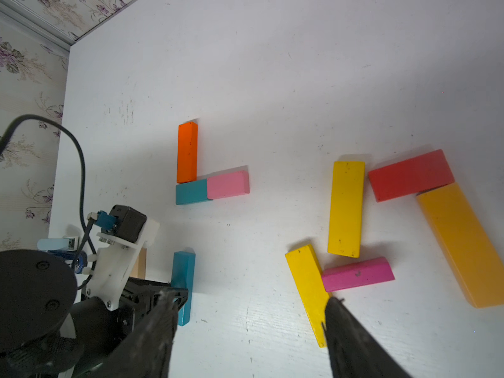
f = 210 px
**Question:** State whether the magenta block at (368, 272) appears left or right of the gripper. Format: JSON
**Answer:** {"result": "right"}

**Question:** what's the side-to-side gap from the fingers to the teal block at (184, 259)
Use inches. Format: JSON Positive means left.
**Answer:** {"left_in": 3.6}

**Question:** How much should the hand move in the plane perpendicular to the gripper's axis to point right at the orange block at (188, 129), in inches? Format: JSON Positive means left and up.
**Answer:** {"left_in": 3.7, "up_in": 0.7}

**Question:** From the jaws, how far left or right is the long yellow block at (486, 282), in inches? Format: JSON Use signs: + is left.
**Answer:** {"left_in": -7.3}

**Question:** Project the fingertip-to-long yellow block at (486, 282) vector onto the approach axis: how long is it, in inches? Format: JSON
**Answer:** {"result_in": 2.2}

**Question:** Quick check: fingertips to the orange block at (188, 129), along the approach axis, how far, in inches? Format: JSON
**Answer:** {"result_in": 10.6}

